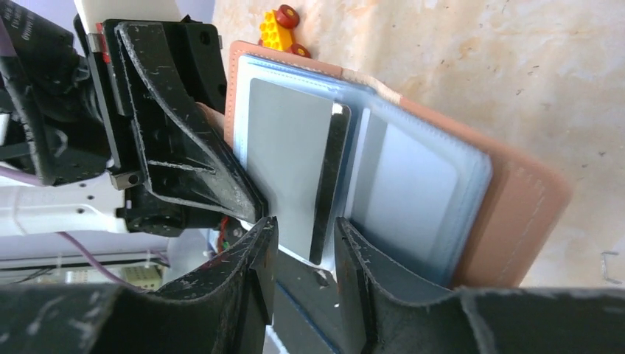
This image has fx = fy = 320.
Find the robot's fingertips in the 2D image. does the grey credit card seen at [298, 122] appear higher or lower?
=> Higher
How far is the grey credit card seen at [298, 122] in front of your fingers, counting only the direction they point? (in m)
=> About 0.028 metres
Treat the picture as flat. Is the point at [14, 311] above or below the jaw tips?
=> Below
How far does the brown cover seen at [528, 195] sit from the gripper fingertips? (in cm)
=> About 8.9 centimetres
